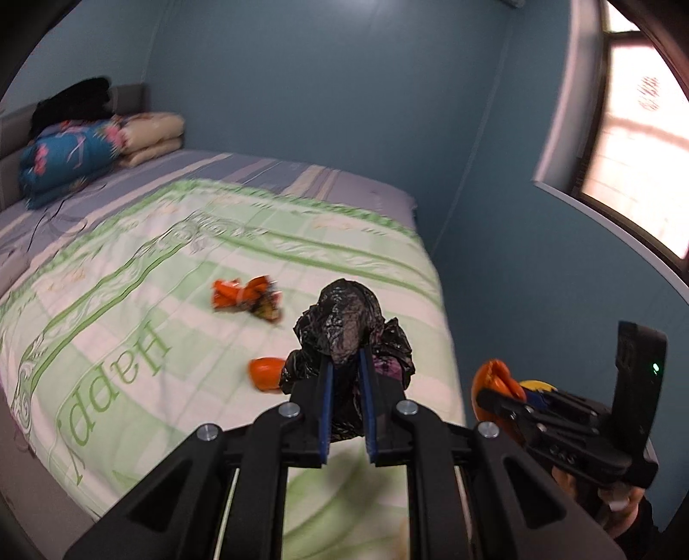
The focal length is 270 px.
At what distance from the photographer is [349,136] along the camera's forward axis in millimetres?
1476

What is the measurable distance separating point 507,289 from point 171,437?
1028 millimetres

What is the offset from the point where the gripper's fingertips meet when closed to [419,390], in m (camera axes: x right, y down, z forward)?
(0.106, 0.106, 0.219)

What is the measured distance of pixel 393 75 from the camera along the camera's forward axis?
3.913 feet

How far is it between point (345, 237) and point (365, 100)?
1.230m

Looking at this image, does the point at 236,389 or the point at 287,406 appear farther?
the point at 236,389

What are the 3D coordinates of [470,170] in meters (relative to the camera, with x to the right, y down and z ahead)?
(0.803, -0.782, 1.431)

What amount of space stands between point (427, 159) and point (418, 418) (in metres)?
1.741

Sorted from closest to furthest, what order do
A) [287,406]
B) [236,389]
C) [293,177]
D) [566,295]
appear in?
[287,406] → [236,389] → [566,295] → [293,177]

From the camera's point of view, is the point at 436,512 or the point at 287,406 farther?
the point at 287,406

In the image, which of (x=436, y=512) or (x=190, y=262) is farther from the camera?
(x=190, y=262)

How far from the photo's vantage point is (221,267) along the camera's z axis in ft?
1.629

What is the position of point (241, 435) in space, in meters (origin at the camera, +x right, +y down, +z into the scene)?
(-0.032, 0.044, 0.068)

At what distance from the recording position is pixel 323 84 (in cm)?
128.4

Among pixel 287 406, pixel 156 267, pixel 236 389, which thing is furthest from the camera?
pixel 156 267

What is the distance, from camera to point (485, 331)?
0.930m

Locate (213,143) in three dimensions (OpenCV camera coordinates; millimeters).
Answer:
(-982, -1113, 1569)

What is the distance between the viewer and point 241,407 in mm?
282

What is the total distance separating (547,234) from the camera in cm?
65.7

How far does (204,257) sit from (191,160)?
1.277 metres

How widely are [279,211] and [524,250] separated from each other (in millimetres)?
839

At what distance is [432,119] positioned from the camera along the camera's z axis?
132.1 centimetres

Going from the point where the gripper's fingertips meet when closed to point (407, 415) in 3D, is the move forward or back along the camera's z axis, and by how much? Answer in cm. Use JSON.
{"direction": "back", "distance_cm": 6.0}

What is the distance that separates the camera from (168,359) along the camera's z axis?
11.99 inches

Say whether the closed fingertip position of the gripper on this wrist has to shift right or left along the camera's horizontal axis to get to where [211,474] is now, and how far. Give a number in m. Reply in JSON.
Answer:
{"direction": "left", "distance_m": 0.033}

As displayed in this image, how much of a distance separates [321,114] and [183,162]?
36.12 inches

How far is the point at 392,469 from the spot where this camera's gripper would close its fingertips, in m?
0.214
